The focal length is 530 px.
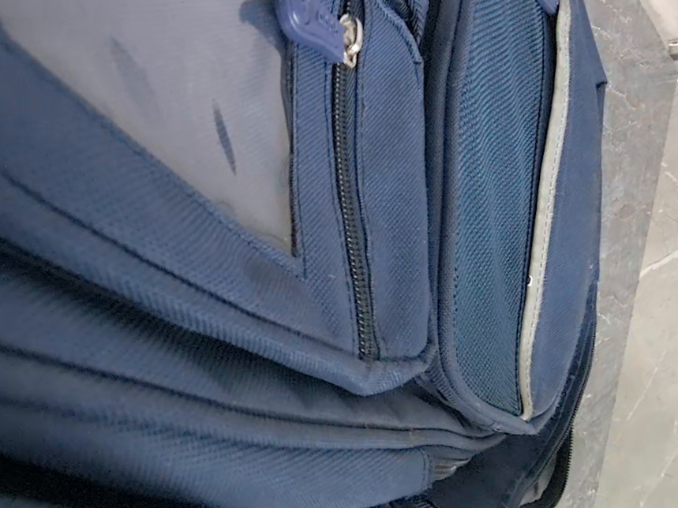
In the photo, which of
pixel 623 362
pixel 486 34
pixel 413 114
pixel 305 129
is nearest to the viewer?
pixel 305 129

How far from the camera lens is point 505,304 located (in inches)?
9.67

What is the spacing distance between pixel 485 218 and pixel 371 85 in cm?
7.7

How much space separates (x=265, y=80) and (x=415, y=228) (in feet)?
0.211

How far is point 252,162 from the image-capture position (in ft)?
0.454

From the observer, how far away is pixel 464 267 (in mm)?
206

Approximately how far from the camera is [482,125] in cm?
22.2

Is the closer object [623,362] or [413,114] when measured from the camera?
[413,114]

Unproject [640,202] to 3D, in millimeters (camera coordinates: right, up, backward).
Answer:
(324, 50, -692)

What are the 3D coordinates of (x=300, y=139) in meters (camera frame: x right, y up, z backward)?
(-0.012, 0.030, -0.153)

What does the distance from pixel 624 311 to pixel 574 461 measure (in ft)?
0.571

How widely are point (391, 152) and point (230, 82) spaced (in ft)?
0.197

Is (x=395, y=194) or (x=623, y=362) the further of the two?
(x=623, y=362)

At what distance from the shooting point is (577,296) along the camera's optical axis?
31.4 cm

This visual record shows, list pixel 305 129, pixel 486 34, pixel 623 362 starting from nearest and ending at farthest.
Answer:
pixel 305 129 → pixel 486 34 → pixel 623 362

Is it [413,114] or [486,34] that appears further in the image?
[486,34]

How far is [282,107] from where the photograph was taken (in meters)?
0.150

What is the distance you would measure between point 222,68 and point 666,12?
70.7 cm

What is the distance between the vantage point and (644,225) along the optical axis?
0.714 meters

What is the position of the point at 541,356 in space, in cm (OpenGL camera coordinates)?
(8.8, -4.5, -26.6)

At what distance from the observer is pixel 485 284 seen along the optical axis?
0.737 feet

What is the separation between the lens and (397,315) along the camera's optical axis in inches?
6.47

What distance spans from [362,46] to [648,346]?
2.245 ft
